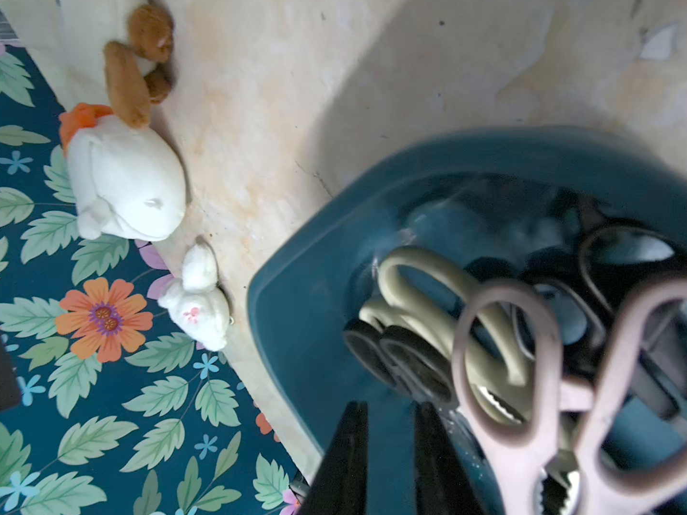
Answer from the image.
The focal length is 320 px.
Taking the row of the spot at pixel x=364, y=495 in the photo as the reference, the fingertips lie above it.
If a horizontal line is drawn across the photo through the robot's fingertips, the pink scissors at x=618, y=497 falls below it.
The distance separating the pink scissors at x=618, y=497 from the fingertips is 0.06 meters.
